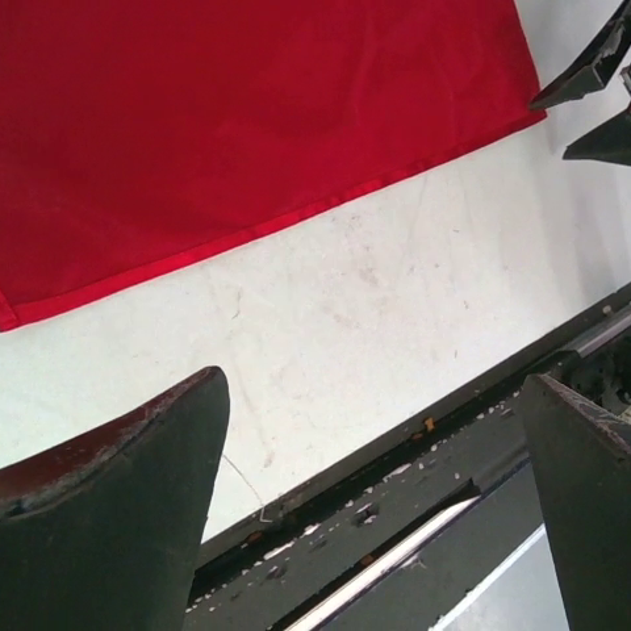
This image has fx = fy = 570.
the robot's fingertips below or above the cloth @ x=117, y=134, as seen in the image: Below.
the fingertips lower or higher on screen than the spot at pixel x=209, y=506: Higher.
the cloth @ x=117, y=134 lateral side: Left.
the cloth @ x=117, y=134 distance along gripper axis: 17.3 cm.
